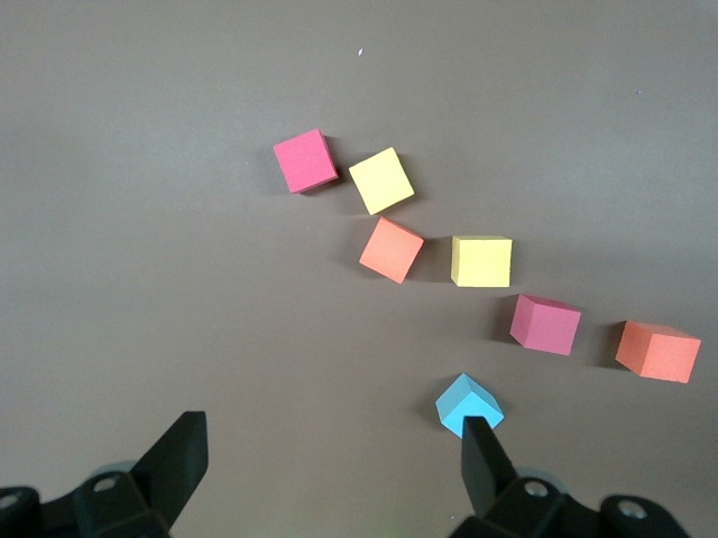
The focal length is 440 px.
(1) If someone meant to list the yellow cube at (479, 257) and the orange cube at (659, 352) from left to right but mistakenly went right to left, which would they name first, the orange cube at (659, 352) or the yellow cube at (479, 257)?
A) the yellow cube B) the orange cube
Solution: B
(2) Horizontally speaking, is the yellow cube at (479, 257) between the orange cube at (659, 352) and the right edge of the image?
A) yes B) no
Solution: B
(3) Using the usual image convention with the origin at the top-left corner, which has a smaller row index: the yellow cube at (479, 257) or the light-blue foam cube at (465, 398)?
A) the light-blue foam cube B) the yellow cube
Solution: B
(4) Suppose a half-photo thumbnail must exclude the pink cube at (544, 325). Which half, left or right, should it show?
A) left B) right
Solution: A
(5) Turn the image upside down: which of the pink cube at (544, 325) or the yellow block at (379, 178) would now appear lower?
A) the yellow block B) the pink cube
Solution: A
